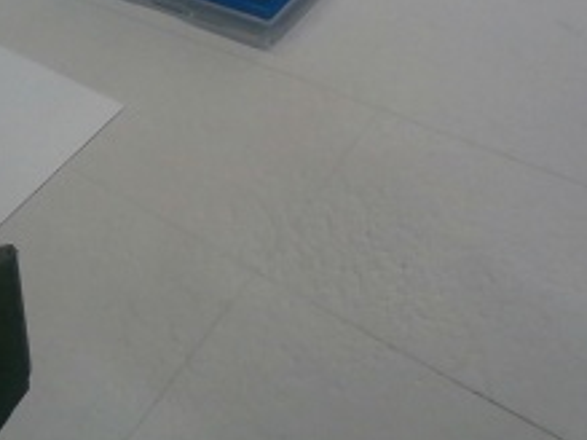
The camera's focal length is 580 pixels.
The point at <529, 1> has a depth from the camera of 286 mm.
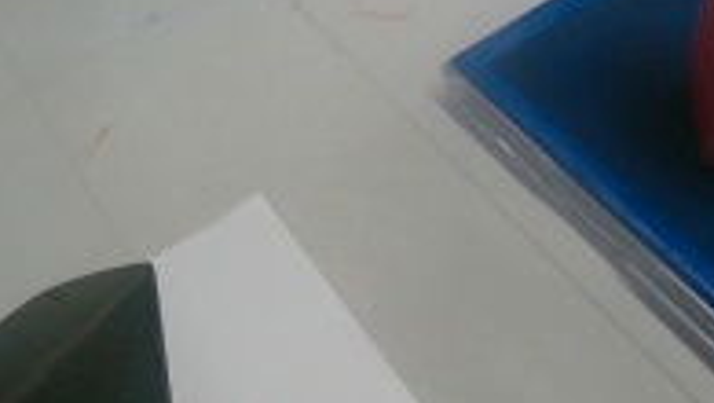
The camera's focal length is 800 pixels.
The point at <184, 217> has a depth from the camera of 246 mm.
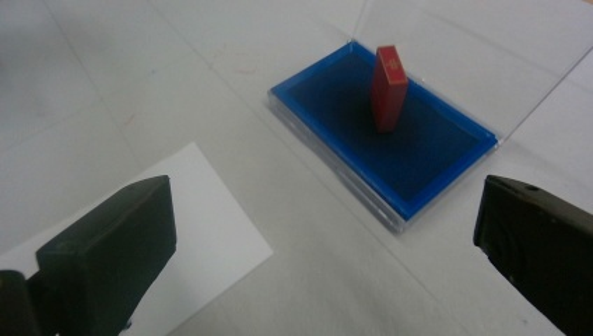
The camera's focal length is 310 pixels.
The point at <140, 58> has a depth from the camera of 284 mm.
